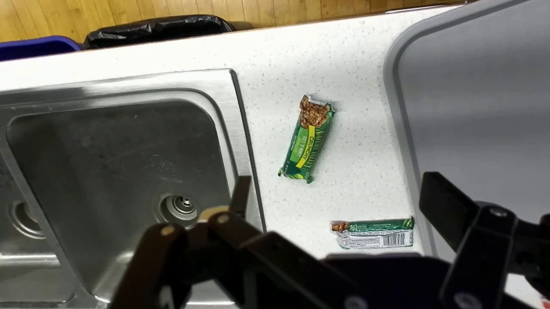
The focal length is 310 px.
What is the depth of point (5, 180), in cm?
69.7
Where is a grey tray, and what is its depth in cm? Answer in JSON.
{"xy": [468, 116], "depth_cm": 41.0}
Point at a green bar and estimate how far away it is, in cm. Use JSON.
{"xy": [307, 141], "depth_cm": 42.7}
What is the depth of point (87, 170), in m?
0.658
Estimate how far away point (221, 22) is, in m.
0.737
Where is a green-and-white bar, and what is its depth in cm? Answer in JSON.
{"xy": [378, 233], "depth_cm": 48.7}
